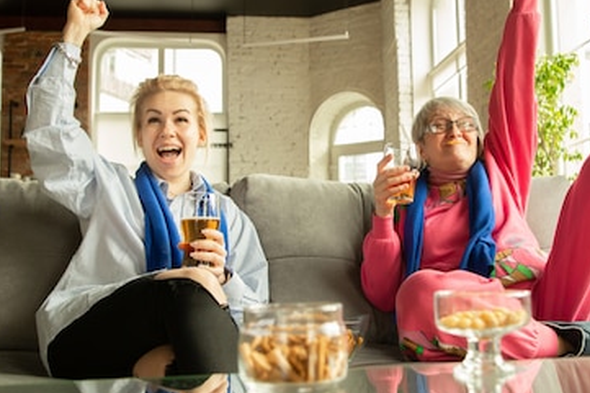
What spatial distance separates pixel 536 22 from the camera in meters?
2.00

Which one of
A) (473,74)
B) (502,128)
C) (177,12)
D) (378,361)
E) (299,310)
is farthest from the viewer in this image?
(177,12)

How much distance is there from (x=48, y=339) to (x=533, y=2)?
1525 millimetres

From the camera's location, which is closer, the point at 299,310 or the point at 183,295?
the point at 299,310

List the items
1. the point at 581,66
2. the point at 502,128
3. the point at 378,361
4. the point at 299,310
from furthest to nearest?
the point at 581,66 → the point at 502,128 → the point at 378,361 → the point at 299,310

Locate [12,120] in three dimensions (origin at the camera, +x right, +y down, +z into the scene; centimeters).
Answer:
(-341, -92, 913)

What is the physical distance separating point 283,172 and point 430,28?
8.79 ft

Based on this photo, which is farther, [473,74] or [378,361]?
[473,74]

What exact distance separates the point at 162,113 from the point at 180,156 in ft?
0.40

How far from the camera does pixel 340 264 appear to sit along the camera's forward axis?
2017 mm

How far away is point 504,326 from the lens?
0.88m

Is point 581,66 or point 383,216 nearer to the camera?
point 383,216

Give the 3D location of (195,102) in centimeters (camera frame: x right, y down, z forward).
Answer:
(-27, -25, 197)

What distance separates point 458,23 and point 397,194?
567 cm

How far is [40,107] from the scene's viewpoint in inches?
72.3

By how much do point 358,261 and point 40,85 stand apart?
95 centimetres

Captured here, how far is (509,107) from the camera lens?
6.59 ft

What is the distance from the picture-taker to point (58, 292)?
171cm

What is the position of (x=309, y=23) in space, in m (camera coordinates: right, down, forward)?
(0.20, -2.26, 9.46)

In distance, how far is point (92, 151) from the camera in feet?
6.13

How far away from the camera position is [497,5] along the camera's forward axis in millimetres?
5305

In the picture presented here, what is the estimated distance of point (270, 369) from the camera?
2.64 ft

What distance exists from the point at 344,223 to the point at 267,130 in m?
7.26
